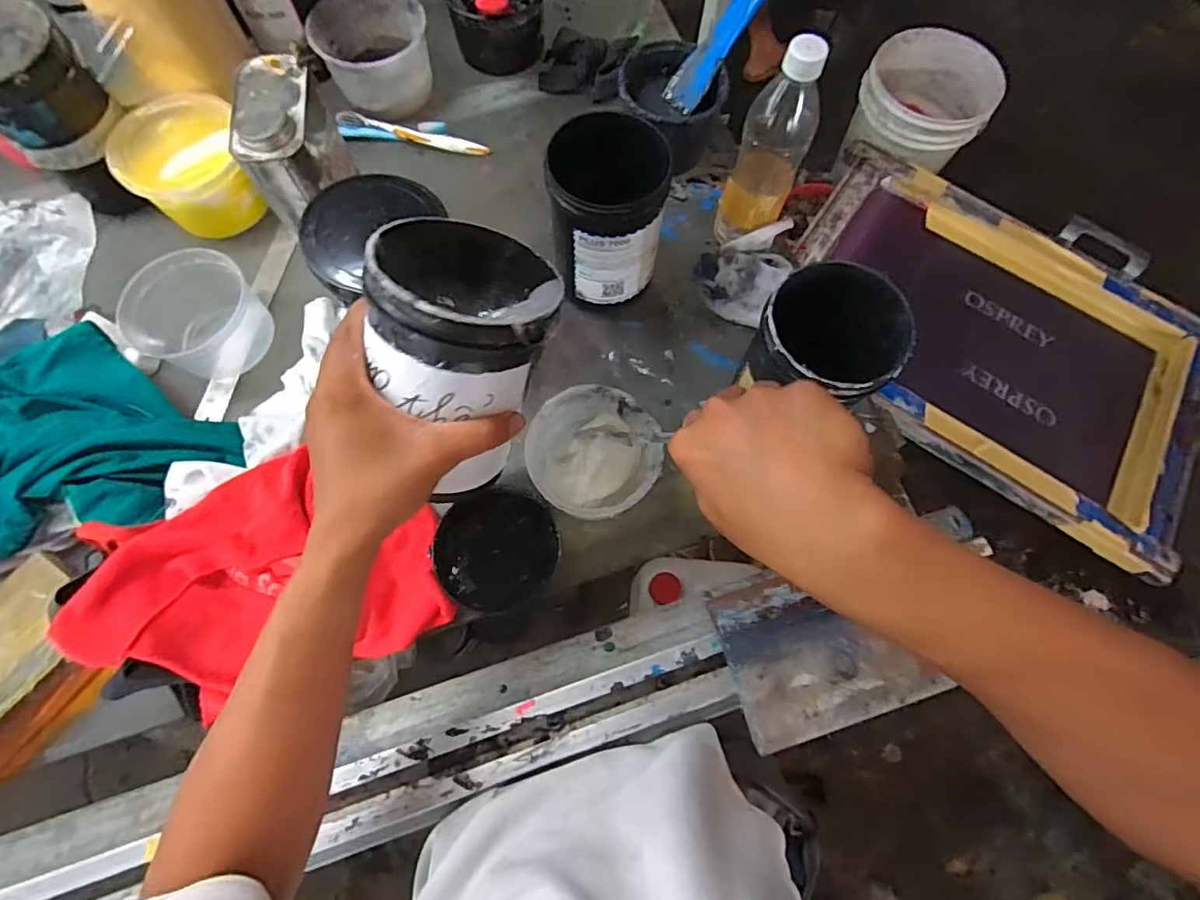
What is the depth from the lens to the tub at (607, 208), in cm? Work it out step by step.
Opposite edges: (602, 109), (615, 305)
Real span across the line of sight ≈ 18.4 cm
Apparent span = √((615 − 602)² + (305 − 109)²) = 196 px
Focal length ≈ 570 px
Depth = focal length × real span ÷ apparent span = 570 × 18.4 ÷ 196 = 53.5 cm
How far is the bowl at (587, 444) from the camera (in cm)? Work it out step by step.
Opposite edges: (523, 452), (665, 452)
Real span across the line of sight ≈ 12.8 cm
Apparent span = 665 − 523 = 142 px
Depth = focal length × real span ÷ apparent span = 570 × 12.8 ÷ 142 = 51.4 cm
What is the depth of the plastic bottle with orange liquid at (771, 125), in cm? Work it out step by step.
Opposite edges: (813, 33), (736, 238)
Real span across the line of sight ≈ 20.4 cm
Apparent span = √((813 − 736)² + (238 − 33)²) = 219 px
Depth = focal length × real span ÷ apparent span = 570 × 20.4 ÷ 219 = 53.1 cm
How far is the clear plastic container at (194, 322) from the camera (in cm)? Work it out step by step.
Opposite edges: (115, 321), (274, 322)
Real span across the line of sight ≈ 15.2 cm
Apparent span = √((274 − 115)² + (322 − 321)²) = 159 px
Depth = focal length × real span ÷ apparent span = 570 × 15.2 ÷ 159 = 54.5 cm
